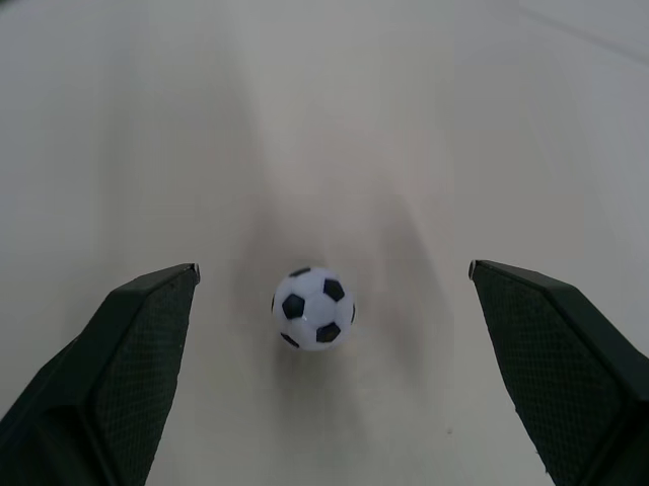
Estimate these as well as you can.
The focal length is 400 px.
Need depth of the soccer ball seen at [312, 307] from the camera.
12 centimetres
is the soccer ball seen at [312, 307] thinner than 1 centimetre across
No
